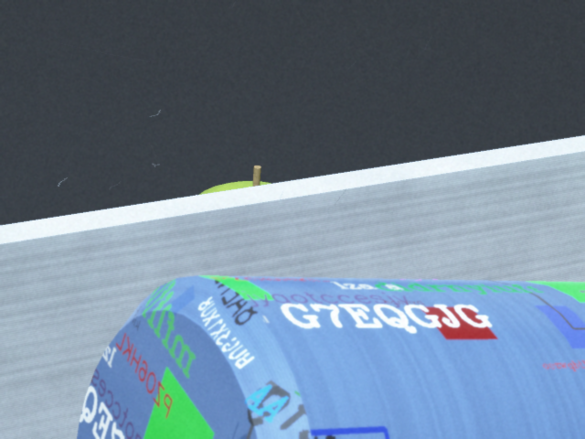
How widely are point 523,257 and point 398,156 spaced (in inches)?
10.82

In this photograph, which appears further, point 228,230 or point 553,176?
point 553,176

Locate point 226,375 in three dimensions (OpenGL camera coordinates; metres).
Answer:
(-0.011, -0.025, -0.261)

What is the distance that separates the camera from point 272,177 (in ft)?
2.33

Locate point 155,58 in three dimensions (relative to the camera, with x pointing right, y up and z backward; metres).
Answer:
(-0.070, 0.083, -0.828)

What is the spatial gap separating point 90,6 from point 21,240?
1.693 ft

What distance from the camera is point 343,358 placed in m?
0.26

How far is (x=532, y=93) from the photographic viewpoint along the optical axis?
0.82 meters

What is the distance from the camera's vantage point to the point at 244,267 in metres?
0.42

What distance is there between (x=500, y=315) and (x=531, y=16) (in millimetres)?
659

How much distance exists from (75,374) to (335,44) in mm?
476

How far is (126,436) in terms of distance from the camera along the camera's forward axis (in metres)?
0.29

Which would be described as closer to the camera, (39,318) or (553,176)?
(39,318)

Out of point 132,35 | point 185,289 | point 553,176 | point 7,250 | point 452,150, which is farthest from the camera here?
point 132,35

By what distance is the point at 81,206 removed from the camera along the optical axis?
67.3 cm

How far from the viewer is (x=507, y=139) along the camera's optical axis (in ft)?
2.52

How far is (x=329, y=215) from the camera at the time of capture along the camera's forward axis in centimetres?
43.0

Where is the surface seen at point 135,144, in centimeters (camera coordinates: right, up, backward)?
(-7.1, 3.4, -73.2)

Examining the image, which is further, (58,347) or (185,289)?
(58,347)

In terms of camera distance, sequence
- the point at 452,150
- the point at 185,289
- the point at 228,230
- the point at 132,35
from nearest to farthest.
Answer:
the point at 185,289 → the point at 228,230 → the point at 452,150 → the point at 132,35

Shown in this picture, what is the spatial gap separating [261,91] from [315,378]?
0.55 meters

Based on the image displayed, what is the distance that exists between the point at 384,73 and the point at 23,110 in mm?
191

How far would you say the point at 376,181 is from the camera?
43.4 cm
